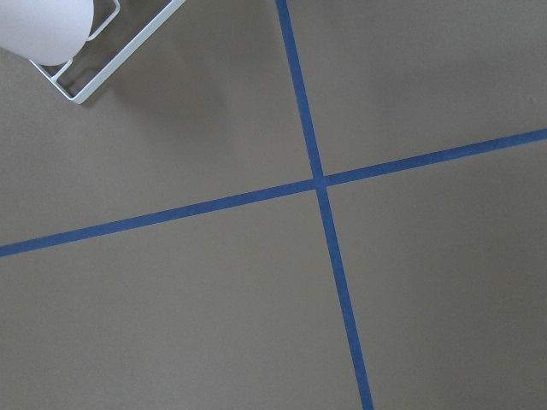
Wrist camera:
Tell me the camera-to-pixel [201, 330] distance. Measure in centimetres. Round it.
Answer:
37
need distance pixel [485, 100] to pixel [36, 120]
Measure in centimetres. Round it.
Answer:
41
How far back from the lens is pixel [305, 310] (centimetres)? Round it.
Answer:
36
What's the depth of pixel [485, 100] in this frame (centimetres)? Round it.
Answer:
36
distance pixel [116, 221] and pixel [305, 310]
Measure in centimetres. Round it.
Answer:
19
